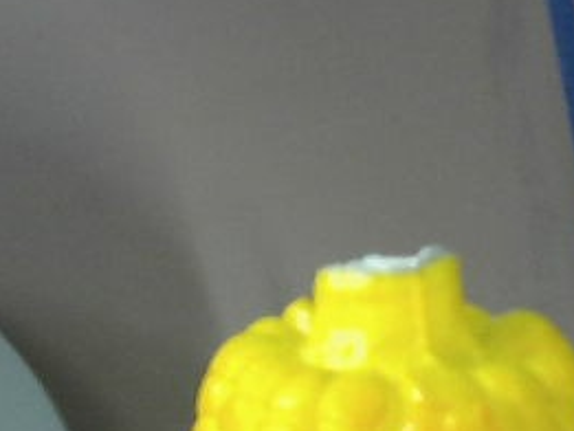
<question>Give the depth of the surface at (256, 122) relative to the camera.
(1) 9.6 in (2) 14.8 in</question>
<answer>(2) 14.8 in</answer>
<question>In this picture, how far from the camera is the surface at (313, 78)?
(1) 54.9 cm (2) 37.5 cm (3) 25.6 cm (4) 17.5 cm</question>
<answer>(2) 37.5 cm</answer>
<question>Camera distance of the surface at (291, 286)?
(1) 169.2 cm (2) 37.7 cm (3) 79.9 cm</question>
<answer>(2) 37.7 cm</answer>
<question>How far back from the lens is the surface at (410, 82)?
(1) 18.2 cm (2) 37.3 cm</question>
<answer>(2) 37.3 cm</answer>
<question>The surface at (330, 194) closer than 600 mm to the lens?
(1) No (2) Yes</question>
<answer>(2) Yes</answer>
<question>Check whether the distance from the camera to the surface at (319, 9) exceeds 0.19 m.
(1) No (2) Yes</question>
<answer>(2) Yes</answer>
